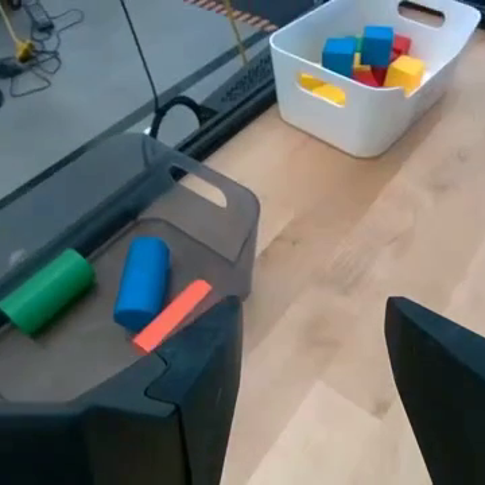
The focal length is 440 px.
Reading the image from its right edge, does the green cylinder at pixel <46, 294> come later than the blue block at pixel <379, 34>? yes
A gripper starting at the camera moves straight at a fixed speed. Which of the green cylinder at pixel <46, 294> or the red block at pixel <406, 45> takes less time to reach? the green cylinder
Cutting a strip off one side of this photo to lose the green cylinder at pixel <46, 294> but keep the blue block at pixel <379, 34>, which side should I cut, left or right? left
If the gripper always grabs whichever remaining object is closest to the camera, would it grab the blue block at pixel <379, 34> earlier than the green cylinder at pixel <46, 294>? no
